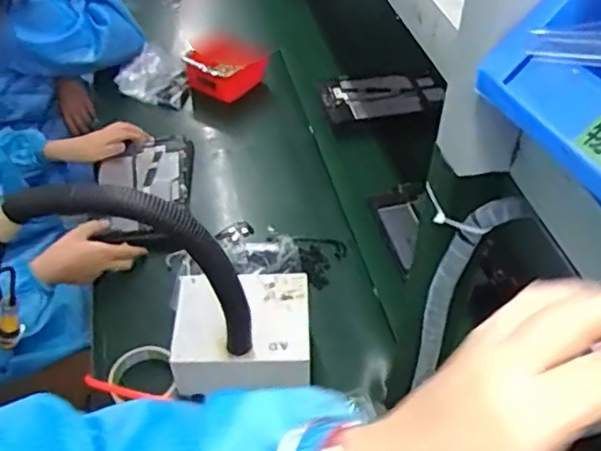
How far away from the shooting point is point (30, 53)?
42.45 inches

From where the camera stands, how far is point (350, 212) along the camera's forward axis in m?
1.085

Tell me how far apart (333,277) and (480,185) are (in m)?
0.483

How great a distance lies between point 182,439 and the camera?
313 millimetres

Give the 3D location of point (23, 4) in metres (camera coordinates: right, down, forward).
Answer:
(-0.486, -0.388, 1.092)

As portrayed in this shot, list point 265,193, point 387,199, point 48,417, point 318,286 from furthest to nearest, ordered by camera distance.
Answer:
point 265,193, point 387,199, point 318,286, point 48,417

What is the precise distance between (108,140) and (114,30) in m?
0.260

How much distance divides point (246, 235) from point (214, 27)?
3.012 feet

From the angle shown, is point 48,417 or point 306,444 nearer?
point 306,444

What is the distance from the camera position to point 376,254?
1004 millimetres

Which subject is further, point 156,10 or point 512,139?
point 156,10

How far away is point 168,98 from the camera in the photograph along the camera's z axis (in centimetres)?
121.7

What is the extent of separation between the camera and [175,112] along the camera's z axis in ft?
3.996

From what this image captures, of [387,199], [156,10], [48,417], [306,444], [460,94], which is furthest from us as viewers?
[156,10]

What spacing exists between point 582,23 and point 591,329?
209 mm

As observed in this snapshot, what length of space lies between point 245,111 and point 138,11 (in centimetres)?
44.2

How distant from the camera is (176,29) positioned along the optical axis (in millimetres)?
1513

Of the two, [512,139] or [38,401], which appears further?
[512,139]

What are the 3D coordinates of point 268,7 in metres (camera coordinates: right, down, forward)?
(-0.085, -0.583, 1.672)

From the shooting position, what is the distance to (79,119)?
137.6 centimetres

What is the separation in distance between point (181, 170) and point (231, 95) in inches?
9.41

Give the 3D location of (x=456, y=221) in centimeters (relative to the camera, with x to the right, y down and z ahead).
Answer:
(11.7, -0.3, 47.3)

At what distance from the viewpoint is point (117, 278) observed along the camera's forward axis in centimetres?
89.3
